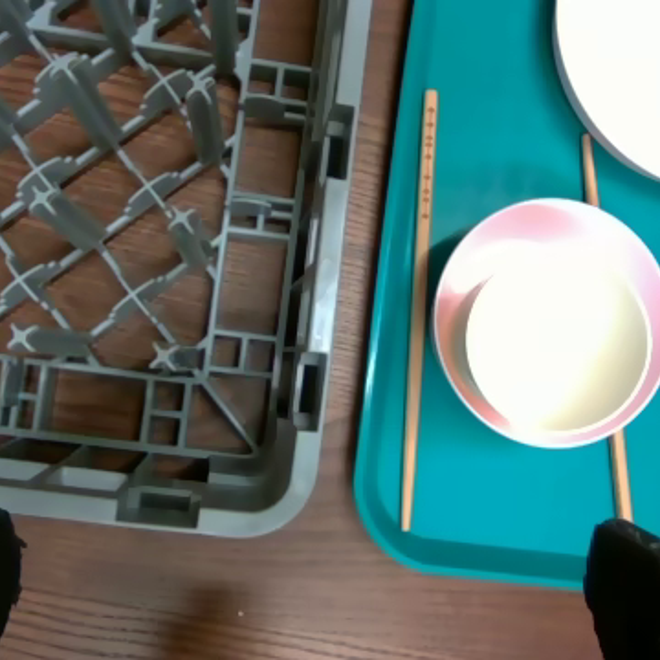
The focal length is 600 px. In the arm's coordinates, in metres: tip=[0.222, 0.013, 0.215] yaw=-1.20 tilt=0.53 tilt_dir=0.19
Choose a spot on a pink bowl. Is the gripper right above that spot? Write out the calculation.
Pink bowl: pixel (552, 321)
Going straight down, the gripper lands at: (259, 423)
Gap right in the picture ≈ 0.139 m
Gap up in the picture ≈ 0.053 m
Picture right, in the arm's axes = (cos(yaw), sin(yaw)) = (cos(-1.20), sin(-1.20)) = (0.362, -0.932)
Picture up, in the arm's axes = (-sin(yaw), cos(yaw)) = (0.932, 0.362)
Move = gap right * picture right + gap up * picture up = 0.139 * (0.362, -0.932) + 0.053 * (0.932, 0.362) = (0.100, -0.110) m
New position = tip + move = (0.222, 0.013) + (0.100, -0.110) = (0.322, -0.097) m
Distance to move = sqrt(0.100^2 + (-0.110)^2) = 0.149 m
Lined up (within 0.02 m)? 0.149 >= 0.02, so no
